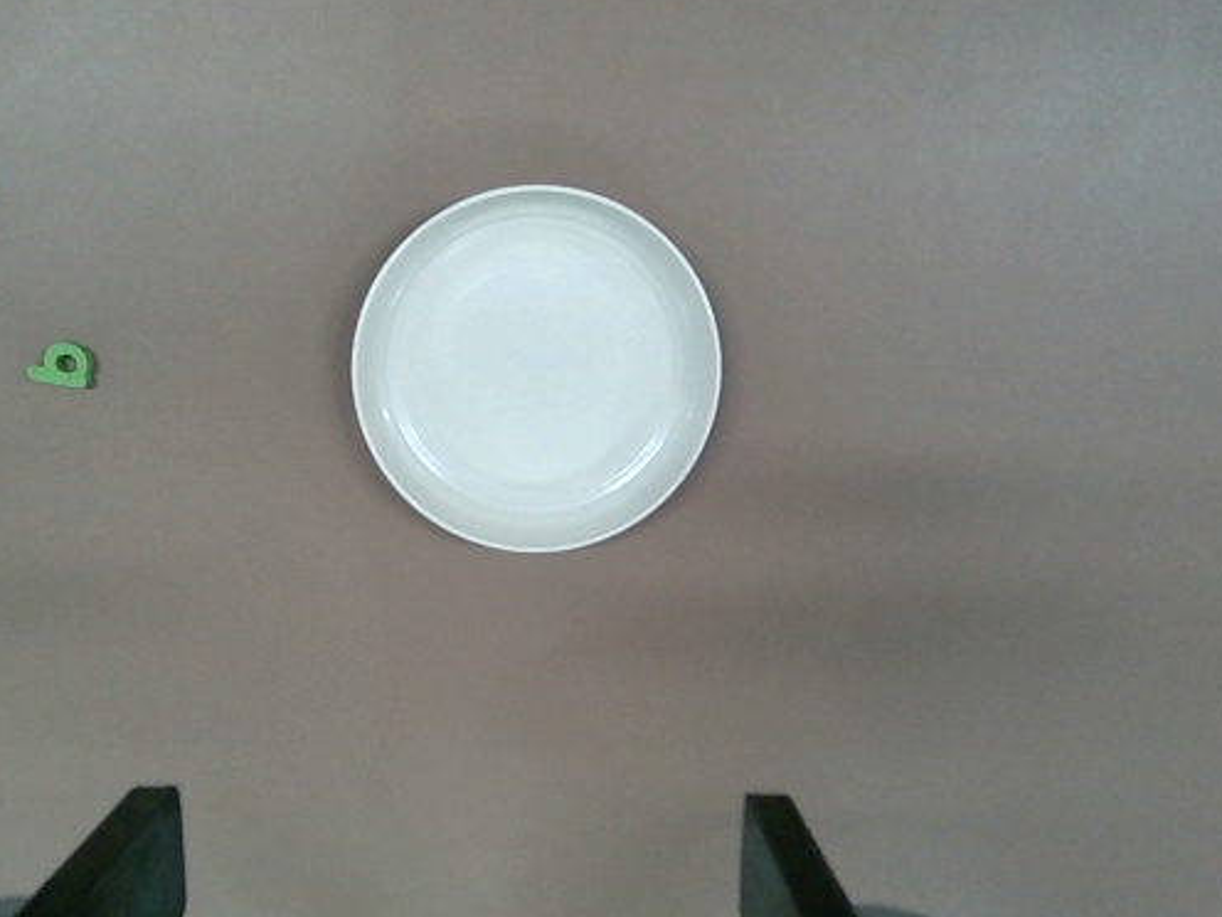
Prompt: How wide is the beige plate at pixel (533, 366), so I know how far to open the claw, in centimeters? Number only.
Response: 20.0

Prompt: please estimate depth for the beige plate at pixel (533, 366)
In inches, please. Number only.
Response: 20.8

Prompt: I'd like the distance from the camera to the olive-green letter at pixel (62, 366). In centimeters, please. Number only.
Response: 52.9

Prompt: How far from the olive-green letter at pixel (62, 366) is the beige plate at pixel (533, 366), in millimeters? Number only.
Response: 263

